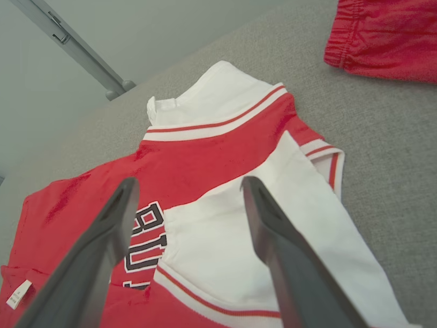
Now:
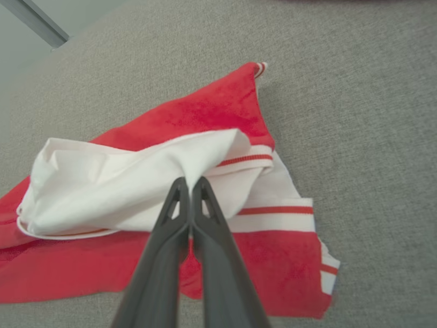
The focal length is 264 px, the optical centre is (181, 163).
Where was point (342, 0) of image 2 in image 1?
[433, 87]
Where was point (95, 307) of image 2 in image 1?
out of view
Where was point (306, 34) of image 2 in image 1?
[392, 120]
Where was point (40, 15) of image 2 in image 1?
[99, 61]
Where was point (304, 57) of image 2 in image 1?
[393, 146]
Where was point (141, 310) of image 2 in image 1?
on the gripper
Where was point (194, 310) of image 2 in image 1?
out of view
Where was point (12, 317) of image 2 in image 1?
out of view
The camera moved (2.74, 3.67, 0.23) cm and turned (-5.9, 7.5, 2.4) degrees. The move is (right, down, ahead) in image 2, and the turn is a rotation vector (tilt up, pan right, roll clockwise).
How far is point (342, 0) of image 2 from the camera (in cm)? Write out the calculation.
In image 1: (433, 87)
Lens distortion: too large to triangulate
Depth by eye ≈ 17.1 cm
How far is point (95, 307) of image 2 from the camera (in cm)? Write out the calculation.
In image 1: out of view, so can't triangulate
Depth by eye ≈ 20.5 cm
